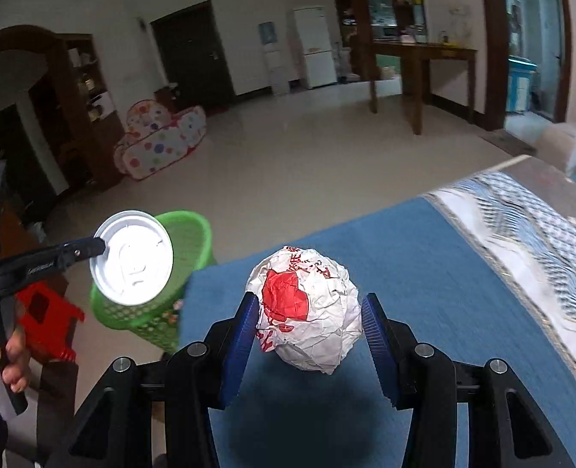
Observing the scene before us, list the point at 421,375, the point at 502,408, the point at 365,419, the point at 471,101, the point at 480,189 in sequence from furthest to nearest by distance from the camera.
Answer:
1. the point at 471,101
2. the point at 480,189
3. the point at 365,419
4. the point at 421,375
5. the point at 502,408

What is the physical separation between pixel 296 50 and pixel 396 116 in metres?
2.401

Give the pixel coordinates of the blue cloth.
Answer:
(394,256)

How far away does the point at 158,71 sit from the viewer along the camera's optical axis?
10.714 feet

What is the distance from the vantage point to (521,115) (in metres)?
1.999

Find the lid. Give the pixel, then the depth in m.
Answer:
(132, 269), 0.233 m

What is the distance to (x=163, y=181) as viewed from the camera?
2.298 meters

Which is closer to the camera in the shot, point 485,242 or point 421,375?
point 421,375

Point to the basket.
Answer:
(190,238)

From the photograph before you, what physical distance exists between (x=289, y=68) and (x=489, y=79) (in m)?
3.225

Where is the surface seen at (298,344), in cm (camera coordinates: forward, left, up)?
(10.4, -0.4, -4.6)

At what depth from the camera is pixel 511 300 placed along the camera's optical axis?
181 millimetres

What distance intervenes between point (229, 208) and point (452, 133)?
6.342 ft

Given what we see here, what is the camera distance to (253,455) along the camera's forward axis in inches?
5.96

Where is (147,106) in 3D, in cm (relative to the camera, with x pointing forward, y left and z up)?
(300.0, 200.8, 176.5)

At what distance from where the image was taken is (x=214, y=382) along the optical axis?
6.4 cm

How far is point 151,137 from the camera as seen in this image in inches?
90.92

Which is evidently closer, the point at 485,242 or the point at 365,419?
the point at 365,419

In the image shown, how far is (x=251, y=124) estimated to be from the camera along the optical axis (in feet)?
9.565

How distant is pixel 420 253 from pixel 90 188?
410.8 centimetres
